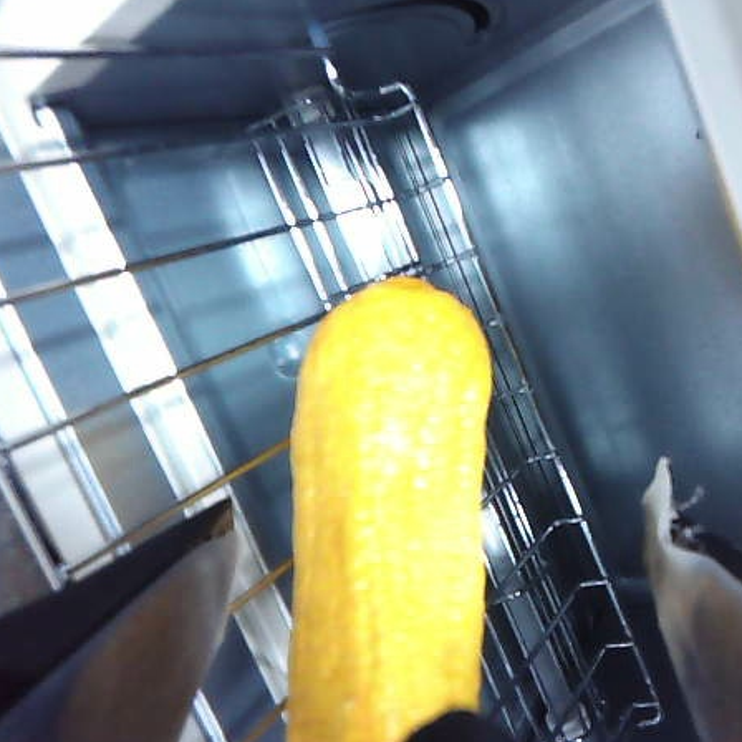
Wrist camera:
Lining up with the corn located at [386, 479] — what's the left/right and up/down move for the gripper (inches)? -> Left 0.5 inches, then up 0.0 inches.
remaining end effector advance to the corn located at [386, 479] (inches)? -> 0.5 inches.
